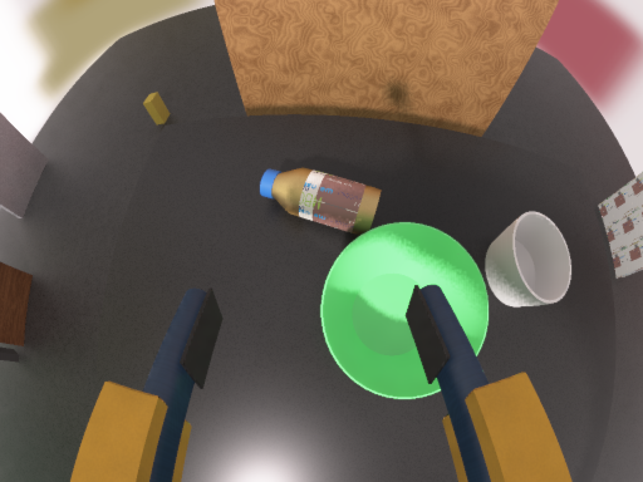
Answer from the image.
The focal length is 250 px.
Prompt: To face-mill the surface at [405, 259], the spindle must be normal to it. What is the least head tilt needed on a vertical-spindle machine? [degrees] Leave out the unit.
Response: 56

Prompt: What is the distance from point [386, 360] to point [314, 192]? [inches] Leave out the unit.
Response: 7

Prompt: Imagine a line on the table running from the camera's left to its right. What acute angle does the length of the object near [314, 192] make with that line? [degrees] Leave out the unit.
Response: 19

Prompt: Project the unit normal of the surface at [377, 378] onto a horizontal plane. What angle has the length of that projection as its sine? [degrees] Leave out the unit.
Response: 66

